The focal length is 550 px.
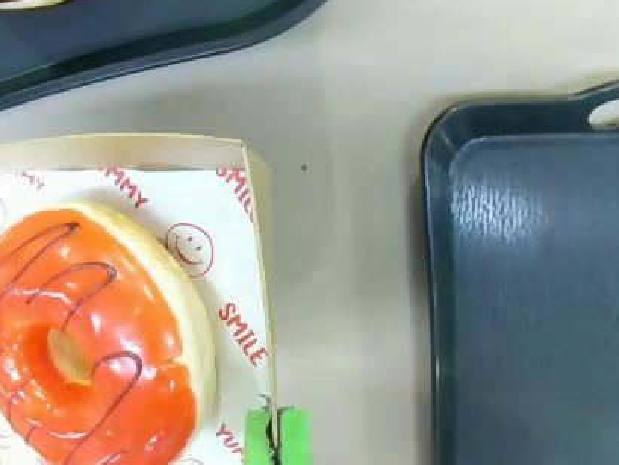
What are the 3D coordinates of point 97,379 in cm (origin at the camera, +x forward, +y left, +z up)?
(14.2, 5.9, -4.0)

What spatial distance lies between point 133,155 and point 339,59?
17.3cm

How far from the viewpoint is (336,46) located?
289mm

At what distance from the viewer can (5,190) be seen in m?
0.17

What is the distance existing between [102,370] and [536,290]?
9.81 inches

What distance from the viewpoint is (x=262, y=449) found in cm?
12.1

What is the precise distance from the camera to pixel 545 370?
30.9cm

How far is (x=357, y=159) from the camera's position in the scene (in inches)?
11.79

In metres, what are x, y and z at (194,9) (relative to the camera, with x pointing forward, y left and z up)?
(0.287, 0.062, 0.126)

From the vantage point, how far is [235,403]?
6.25 inches

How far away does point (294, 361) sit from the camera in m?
0.32

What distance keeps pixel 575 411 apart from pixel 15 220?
330 millimetres

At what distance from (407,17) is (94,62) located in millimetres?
178

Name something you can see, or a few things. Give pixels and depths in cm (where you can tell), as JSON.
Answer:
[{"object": "glossy red donut", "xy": [82, 364]}, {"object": "cardboard box", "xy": [253, 276], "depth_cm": 15.1}]

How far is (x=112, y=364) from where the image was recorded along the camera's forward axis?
14.0 centimetres

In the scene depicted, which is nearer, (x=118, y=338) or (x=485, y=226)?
(x=118, y=338)

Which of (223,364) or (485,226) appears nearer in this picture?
(223,364)
